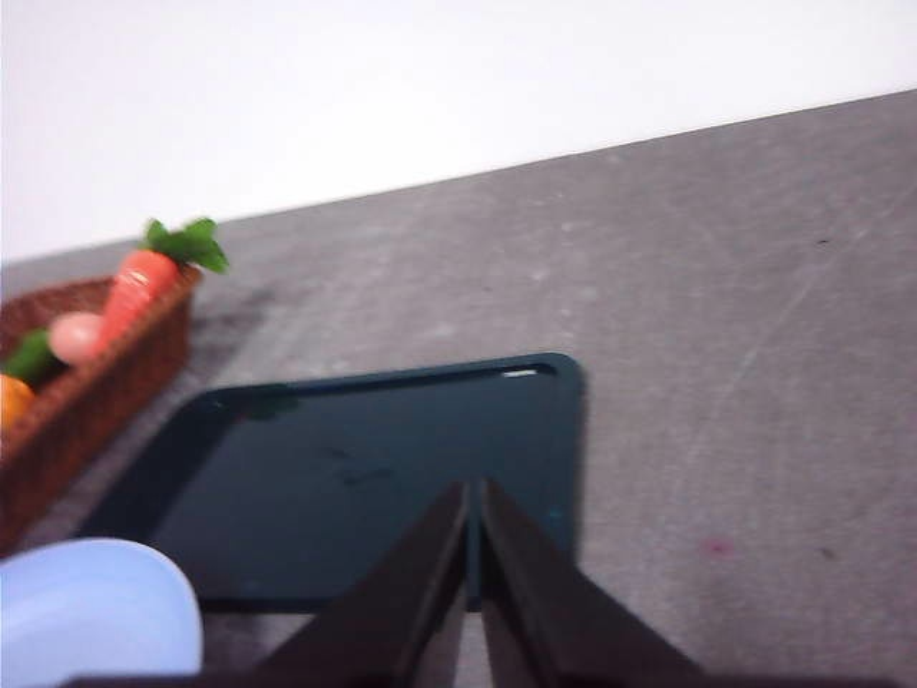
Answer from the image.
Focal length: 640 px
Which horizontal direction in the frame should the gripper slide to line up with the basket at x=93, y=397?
left
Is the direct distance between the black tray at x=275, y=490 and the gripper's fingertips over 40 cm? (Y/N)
N
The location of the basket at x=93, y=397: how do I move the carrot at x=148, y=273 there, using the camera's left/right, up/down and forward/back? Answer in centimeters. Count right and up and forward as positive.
[-0.2, -8.4, -6.4]
